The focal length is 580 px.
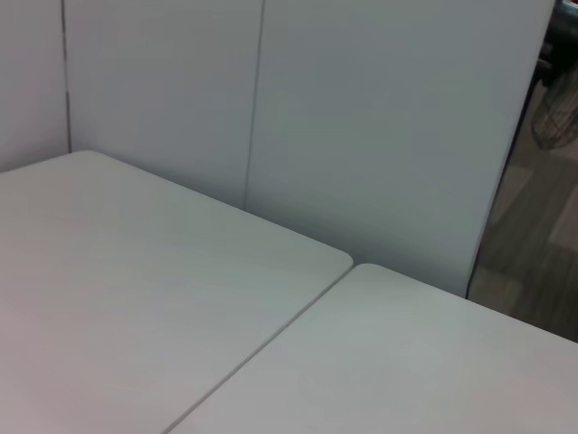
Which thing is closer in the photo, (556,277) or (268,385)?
(268,385)

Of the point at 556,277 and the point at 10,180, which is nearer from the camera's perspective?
the point at 10,180

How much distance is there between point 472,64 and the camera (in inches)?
29.07

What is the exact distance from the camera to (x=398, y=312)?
0.75 metres

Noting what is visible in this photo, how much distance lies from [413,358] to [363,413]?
11.3 centimetres

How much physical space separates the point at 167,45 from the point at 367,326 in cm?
55.2

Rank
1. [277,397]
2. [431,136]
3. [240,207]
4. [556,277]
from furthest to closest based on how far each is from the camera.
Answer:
1. [556,277]
2. [240,207]
3. [431,136]
4. [277,397]

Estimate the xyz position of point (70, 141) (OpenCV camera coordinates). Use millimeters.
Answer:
(-415, -143, 1117)

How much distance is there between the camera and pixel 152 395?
0.58m

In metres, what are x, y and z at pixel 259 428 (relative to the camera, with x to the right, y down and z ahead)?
(-0.028, 0.201, 0.557)

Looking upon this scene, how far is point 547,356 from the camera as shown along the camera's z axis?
0.70 metres

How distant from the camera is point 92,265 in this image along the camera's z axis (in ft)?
2.52

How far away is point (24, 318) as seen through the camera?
2.166 feet

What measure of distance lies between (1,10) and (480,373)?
0.86 m

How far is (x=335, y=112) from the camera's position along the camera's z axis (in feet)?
2.78

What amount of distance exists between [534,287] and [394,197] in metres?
1.47

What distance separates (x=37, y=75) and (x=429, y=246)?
2.328ft

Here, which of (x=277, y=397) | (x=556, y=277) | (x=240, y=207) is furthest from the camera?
(x=556, y=277)

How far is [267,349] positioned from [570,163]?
3.09m

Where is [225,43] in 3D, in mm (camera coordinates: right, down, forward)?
(-96, -263, 894)

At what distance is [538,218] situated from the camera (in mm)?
2608

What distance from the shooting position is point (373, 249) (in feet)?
2.94

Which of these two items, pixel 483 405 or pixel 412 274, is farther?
pixel 412 274
